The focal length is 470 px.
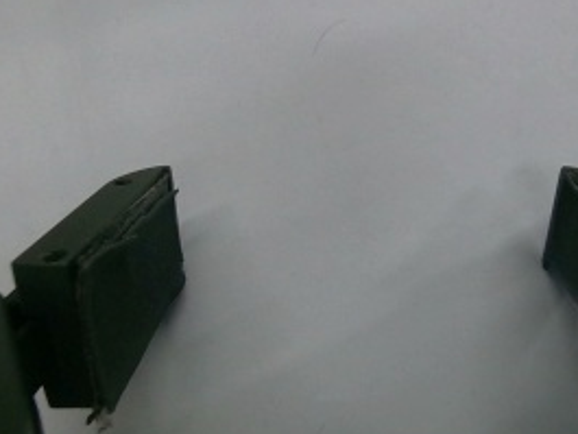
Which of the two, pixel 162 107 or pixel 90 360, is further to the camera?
pixel 162 107

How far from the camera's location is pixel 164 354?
100 mm

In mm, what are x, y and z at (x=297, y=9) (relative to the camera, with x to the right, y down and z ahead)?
(3, -61, 136)

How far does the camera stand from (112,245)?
71 mm

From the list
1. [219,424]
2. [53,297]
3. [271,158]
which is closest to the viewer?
[53,297]

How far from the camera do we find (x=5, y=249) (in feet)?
0.365

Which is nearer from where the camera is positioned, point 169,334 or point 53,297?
point 53,297

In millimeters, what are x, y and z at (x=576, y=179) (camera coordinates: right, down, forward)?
(52, -7, 81)

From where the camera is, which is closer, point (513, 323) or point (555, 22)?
point (513, 323)

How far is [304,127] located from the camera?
120 mm

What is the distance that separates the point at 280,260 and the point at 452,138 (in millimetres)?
53

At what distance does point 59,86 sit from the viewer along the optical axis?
0.129m

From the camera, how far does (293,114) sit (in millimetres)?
121

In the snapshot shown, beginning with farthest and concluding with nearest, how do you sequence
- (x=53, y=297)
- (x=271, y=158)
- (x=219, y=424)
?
(x=271, y=158) > (x=219, y=424) > (x=53, y=297)

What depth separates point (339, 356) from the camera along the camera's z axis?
97mm

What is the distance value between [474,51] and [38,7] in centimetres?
12.7

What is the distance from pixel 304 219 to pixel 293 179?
0.035ft

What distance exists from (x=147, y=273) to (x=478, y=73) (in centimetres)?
9.9

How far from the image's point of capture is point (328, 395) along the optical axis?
0.308 ft

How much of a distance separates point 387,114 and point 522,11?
0.186 ft

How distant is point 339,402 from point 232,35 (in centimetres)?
10.0

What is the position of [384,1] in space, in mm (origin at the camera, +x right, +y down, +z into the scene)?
(29, -64, 136)

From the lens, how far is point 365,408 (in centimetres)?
9.3
